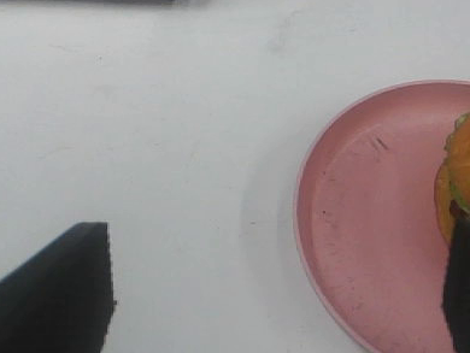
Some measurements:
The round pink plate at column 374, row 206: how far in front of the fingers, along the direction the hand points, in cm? 24.7 centimetres ahead.
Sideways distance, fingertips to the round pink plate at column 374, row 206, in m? About 0.069 metres right.
